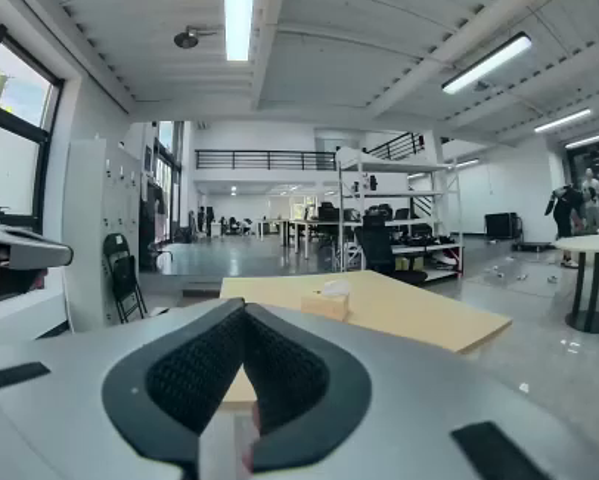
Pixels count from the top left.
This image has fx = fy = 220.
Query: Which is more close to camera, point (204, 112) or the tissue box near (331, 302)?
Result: The tissue box near (331, 302)
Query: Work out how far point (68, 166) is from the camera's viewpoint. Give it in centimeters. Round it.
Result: About 123 centimeters
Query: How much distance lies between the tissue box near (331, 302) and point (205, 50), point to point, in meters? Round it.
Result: About 2.41 meters
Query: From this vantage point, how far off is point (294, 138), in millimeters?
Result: About 4673 millimeters
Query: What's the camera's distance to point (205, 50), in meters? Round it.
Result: About 1.57 meters
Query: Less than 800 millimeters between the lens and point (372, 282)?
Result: No
